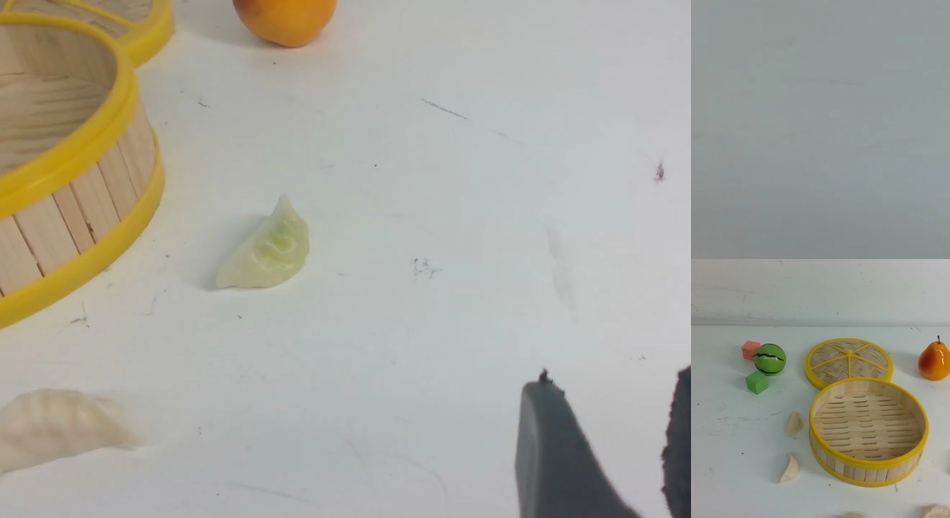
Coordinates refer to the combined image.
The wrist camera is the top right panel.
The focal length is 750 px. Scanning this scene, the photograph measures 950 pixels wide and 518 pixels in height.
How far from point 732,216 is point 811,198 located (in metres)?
0.025

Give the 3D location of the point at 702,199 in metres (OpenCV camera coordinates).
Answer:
(-0.036, 0.021, 0.244)

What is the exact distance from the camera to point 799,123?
0.269 meters

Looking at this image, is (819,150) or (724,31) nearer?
(819,150)

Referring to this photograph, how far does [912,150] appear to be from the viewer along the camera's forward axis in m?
0.266

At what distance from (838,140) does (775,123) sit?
0.023 metres

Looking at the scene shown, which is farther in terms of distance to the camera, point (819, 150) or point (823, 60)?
point (823, 60)

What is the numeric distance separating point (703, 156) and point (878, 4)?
108mm

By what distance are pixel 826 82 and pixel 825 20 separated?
0.036 metres

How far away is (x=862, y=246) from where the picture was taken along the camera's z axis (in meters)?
0.238

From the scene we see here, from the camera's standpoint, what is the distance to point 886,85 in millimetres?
286

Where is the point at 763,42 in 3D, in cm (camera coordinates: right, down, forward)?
(-2.2, -3.3, 29.5)

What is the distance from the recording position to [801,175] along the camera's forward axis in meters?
0.254

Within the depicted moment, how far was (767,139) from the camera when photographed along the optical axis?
263 millimetres

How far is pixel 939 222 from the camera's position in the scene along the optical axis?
246mm

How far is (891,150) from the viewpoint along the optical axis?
0.265 m

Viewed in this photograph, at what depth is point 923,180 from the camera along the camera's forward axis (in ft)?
0.845

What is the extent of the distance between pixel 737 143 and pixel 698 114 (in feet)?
0.061

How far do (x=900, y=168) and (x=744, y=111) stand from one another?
5.8 centimetres

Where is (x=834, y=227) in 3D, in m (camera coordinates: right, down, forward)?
(0.005, 0.031, 0.241)
